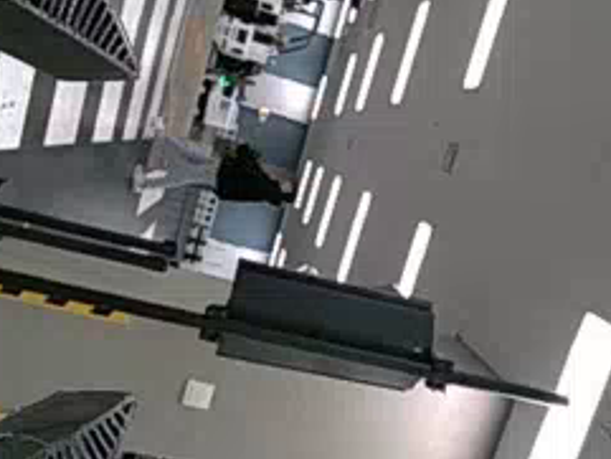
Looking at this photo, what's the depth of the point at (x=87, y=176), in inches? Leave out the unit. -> 163.2
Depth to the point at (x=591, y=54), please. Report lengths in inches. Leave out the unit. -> 109.7
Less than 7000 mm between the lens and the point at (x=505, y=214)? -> yep
